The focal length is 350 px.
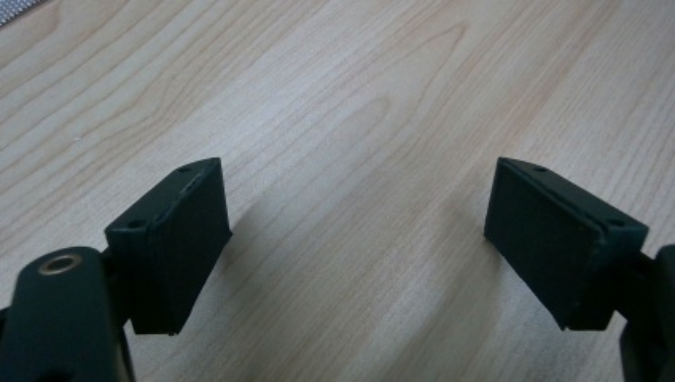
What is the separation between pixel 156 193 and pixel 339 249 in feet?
0.170

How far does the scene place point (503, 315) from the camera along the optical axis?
3.76 inches

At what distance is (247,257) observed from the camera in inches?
3.99

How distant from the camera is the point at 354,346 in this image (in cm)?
9.2

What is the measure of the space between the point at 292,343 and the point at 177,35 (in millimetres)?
121

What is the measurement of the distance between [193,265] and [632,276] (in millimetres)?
87

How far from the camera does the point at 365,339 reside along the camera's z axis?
9.3cm

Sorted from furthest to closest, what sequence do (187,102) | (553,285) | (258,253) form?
(187,102) → (258,253) → (553,285)

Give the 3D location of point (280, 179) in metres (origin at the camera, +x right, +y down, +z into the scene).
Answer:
(-0.018, -0.004, 0.111)

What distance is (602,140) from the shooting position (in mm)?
118

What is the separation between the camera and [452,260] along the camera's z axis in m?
0.102

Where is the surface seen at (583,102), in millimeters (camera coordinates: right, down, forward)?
(90, -32, 124)

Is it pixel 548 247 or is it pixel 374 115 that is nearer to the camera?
pixel 548 247

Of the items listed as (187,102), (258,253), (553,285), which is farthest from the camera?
(187,102)

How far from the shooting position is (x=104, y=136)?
117mm

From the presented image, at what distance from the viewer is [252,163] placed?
113mm

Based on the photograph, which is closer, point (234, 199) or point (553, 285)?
point (553, 285)

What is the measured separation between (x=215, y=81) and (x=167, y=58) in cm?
2.3

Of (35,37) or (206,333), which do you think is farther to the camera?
(35,37)

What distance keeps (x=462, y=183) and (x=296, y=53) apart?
0.078m

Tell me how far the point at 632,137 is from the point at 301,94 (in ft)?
0.382

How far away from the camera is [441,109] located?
12.2cm

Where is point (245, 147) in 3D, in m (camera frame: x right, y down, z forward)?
(-0.030, -0.014, 0.115)
